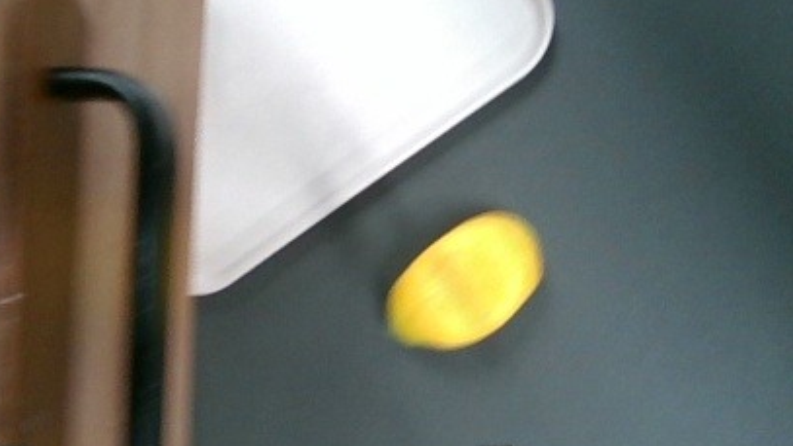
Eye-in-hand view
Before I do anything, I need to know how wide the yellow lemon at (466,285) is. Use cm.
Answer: 5.2cm.
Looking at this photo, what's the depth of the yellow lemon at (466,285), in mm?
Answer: 370mm.
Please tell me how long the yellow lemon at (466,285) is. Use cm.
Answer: 8.5cm.
